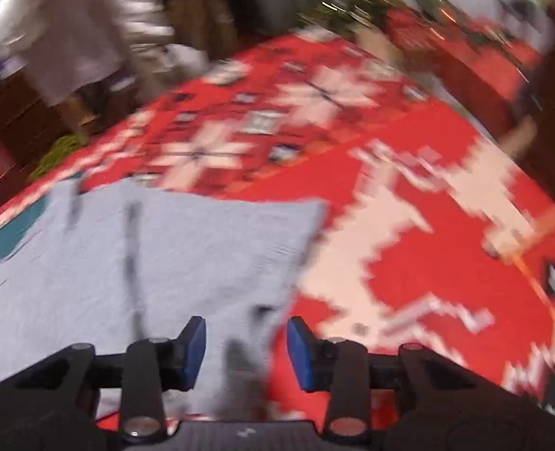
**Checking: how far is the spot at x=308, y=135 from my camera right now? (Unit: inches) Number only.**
11

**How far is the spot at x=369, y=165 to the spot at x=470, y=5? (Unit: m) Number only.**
1.25

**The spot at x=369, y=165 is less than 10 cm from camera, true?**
No

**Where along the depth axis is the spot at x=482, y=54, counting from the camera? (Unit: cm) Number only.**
74

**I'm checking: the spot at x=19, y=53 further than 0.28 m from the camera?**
Yes

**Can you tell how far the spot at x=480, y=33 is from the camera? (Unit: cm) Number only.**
76

